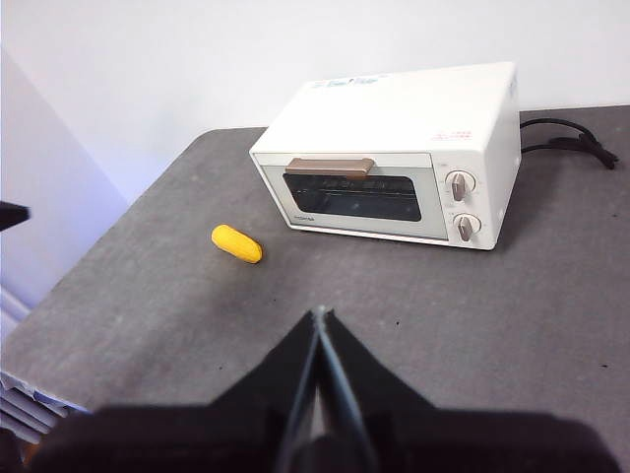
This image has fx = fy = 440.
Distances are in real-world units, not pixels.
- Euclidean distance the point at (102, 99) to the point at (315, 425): 1.221 m
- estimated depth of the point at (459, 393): 0.534 m
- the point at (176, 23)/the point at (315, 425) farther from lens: The point at (176, 23)
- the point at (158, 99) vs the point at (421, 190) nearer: The point at (421, 190)
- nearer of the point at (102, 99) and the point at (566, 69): The point at (566, 69)
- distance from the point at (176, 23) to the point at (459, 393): 0.990 m
